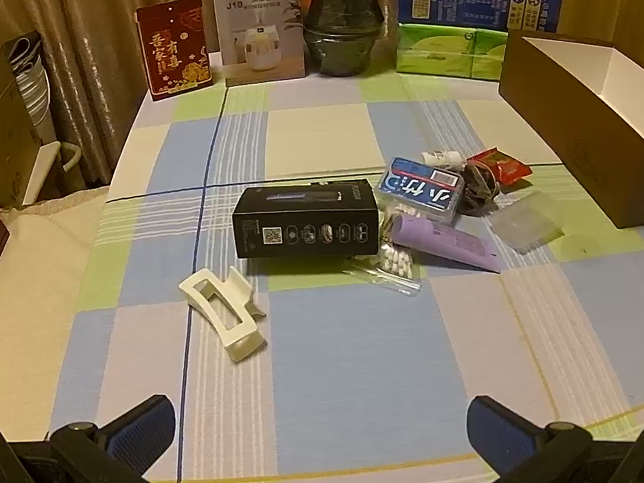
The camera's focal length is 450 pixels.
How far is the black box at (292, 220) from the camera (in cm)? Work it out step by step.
True size ≈ 12.5 cm
Opposite edges: (233, 224), (377, 216)
Apparent size = √((377 − 233)² + (224 − 216)²) = 144 px
Depth = focal length × true size ÷ apparent size = 450 × 12.5 ÷ 144 = 39.1 cm
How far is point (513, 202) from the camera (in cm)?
48.7
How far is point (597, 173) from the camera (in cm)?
46.8
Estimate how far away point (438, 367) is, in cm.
35.0
